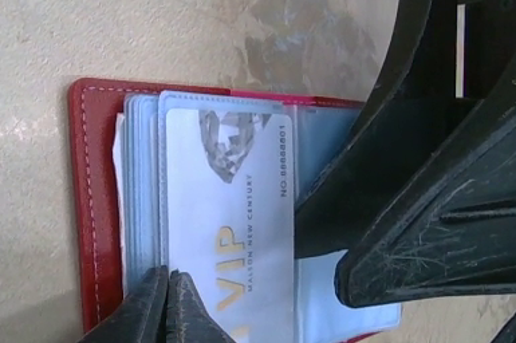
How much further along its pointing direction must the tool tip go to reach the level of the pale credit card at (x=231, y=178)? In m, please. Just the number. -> 0.034
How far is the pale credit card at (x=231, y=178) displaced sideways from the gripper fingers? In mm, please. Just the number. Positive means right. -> 19
